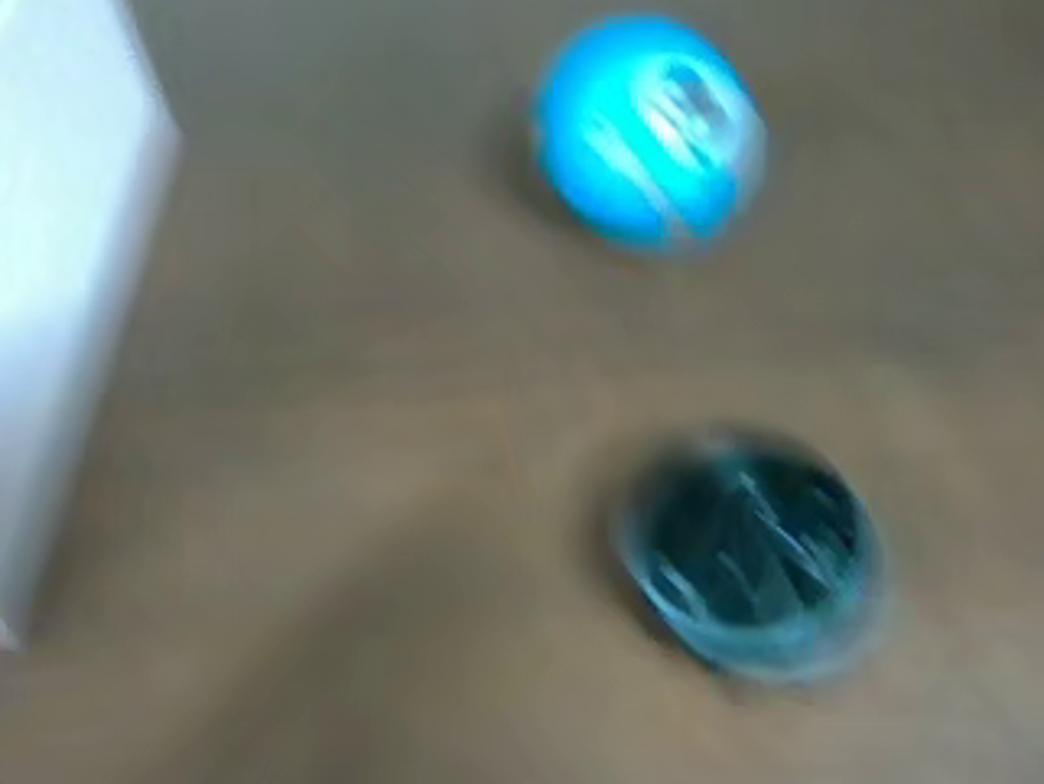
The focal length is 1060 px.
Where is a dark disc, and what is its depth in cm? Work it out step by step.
Pixel: (756, 544)
Edges: (667, 456), (845, 656)
Size in the image = √((845 − 667)² + (656 − 456)²) = 268 px
Physical size ≈ 5.4 cm
Distance from the camera = focal length × physical size / size in the image = 1060 × 5.4 / 268 = 21.4 cm
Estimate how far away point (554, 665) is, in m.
0.229
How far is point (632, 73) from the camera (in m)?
0.279
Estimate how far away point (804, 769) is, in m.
0.211
